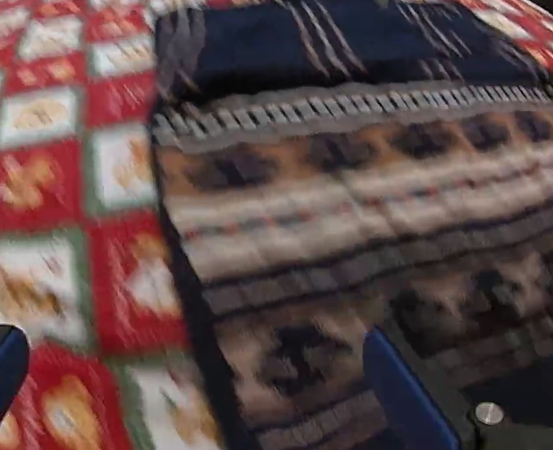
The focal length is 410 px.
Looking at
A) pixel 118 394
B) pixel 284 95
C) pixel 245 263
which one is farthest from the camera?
pixel 284 95

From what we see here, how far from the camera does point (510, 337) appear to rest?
239 mm

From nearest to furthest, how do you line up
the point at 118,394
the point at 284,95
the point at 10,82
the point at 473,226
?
the point at 118,394 < the point at 473,226 < the point at 284,95 < the point at 10,82

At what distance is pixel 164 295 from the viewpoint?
227 millimetres

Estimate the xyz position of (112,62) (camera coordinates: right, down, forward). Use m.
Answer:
(-0.170, -0.175, 0.382)

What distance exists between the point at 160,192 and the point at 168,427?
14.6 centimetres

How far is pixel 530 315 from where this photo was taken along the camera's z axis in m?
0.246

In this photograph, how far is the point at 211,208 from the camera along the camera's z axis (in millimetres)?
250

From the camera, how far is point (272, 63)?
32.0cm

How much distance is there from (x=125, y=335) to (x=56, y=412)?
6.0 centimetres

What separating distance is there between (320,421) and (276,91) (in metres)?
0.242

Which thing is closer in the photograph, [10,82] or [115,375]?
[115,375]

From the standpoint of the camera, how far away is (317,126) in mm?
295

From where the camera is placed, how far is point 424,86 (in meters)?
0.341

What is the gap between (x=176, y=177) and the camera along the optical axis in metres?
0.259

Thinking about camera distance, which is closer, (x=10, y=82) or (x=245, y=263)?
(x=245, y=263)

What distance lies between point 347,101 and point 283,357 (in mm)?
206

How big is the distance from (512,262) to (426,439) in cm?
23.1

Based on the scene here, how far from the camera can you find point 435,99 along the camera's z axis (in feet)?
1.087

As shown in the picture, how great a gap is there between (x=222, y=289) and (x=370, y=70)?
23.6 centimetres

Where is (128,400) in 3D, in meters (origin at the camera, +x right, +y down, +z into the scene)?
(-0.075, 0.095, 0.191)

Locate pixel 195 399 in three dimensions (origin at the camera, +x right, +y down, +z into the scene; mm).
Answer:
(-40, 94, 198)

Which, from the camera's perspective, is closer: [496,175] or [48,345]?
[48,345]
